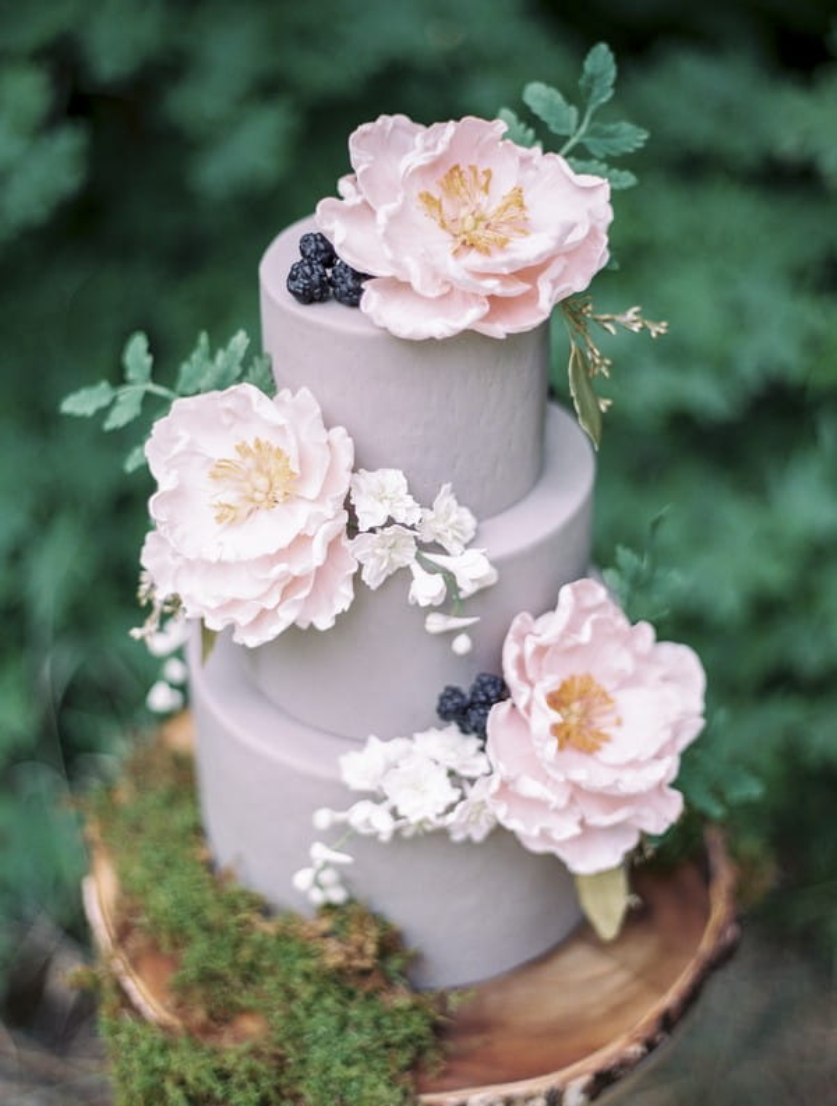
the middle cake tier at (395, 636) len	17.2 centimeters
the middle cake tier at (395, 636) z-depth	87.2 centimeters
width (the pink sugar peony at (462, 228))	12.0 centimeters
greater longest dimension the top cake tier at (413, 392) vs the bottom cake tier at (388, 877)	the bottom cake tier
